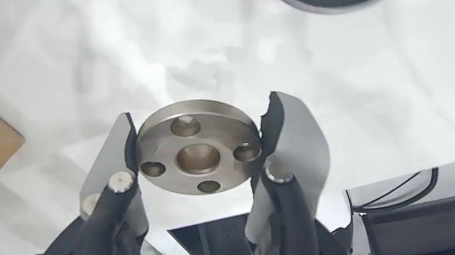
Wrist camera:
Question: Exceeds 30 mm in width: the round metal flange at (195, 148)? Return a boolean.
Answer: True

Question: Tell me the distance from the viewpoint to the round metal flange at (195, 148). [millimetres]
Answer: Around 119 mm.

